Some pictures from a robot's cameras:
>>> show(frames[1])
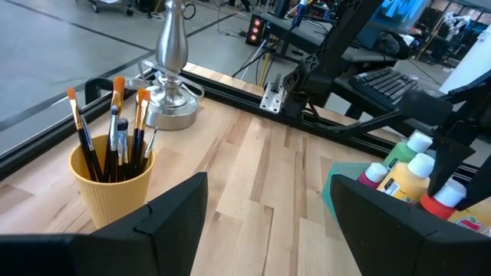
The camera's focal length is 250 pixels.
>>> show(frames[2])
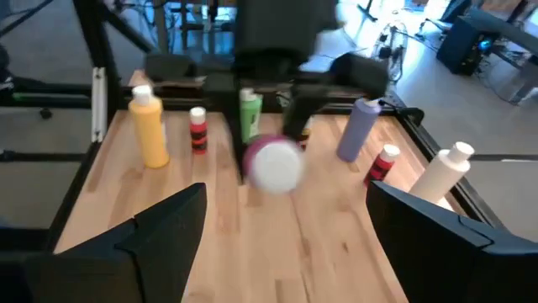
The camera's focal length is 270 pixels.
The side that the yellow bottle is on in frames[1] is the right.
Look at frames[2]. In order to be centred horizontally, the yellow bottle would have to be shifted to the right.
